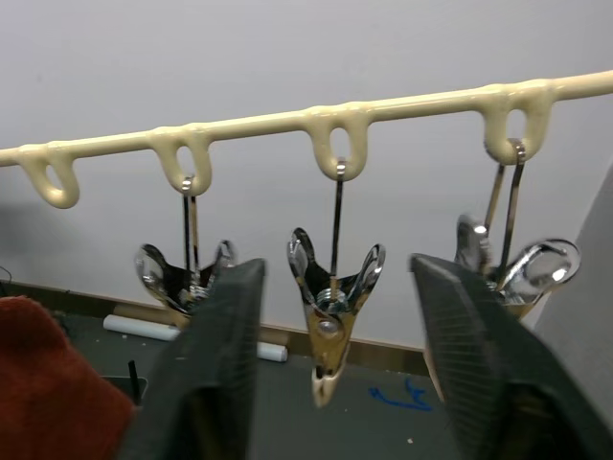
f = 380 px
Tell me the distance between the camera and the point at column 516, row 148. I need it in centimetres.
Answer:
12.5 cm
Quick one: depth of the point at column 505, row 324, in centimetres?
Answer:
7.0 cm
Can you tell how far the point at column 350, row 171 is from the camera, in centimetres?
Answer:
14.8 cm
depth of the point at column 601, row 186
I need it in centimetres.
Answer:
68.0 cm
Which lies at a shorter distance from the camera: the point at column 456, row 333 or the point at column 407, row 384?
Answer:
the point at column 456, row 333
is the point at column 483, row 287 closer than 4 cm to the camera
Answer yes or no.
Answer:
no
